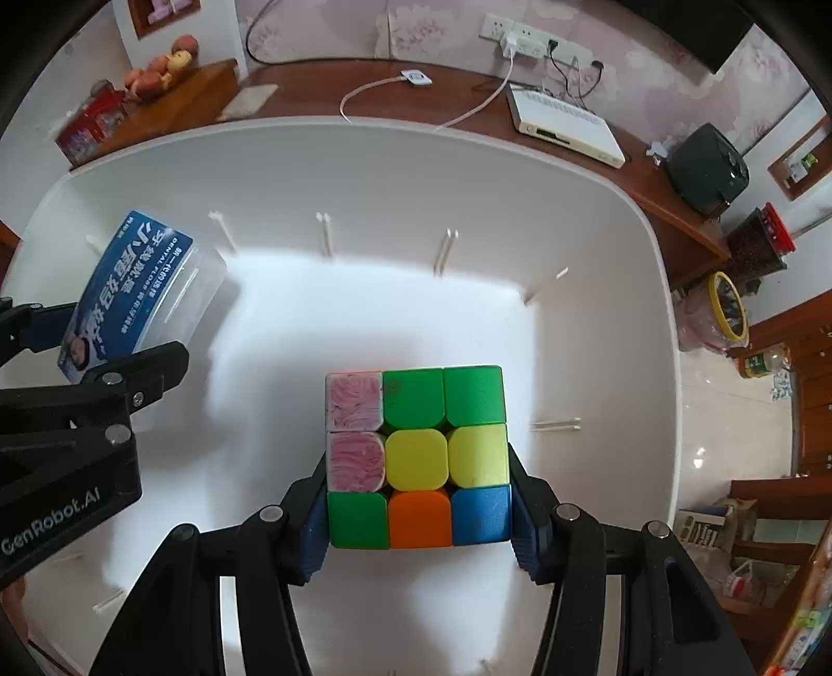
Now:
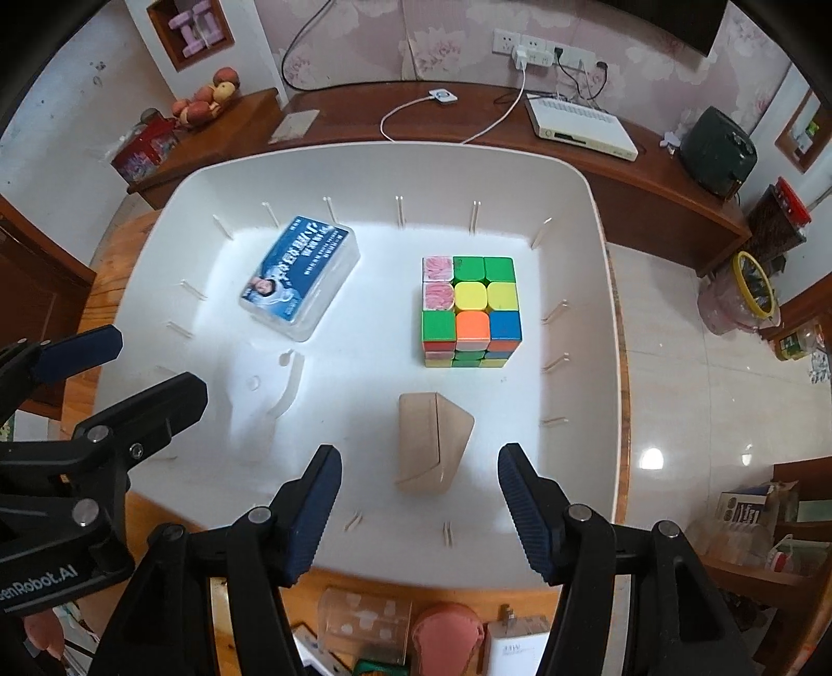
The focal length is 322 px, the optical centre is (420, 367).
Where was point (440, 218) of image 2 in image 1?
[389, 250]
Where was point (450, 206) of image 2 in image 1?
[407, 234]
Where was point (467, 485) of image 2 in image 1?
[418, 639]
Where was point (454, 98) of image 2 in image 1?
[428, 80]
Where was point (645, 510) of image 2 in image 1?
hidden
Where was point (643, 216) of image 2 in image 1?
hidden
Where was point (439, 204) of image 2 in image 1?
[388, 229]
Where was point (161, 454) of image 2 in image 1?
[67, 553]
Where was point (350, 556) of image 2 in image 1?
out of view
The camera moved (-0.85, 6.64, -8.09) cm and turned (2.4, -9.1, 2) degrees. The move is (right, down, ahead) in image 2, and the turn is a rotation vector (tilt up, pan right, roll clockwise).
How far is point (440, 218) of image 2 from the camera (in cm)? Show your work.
Same point in image 1: (389, 250)
Lens distortion: too large to triangulate
Estimated depth: about 23.0 cm
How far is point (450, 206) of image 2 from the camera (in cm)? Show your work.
Same point in image 1: (407, 234)
Lens distortion: too large to triangulate
Estimated depth: about 21.8 cm
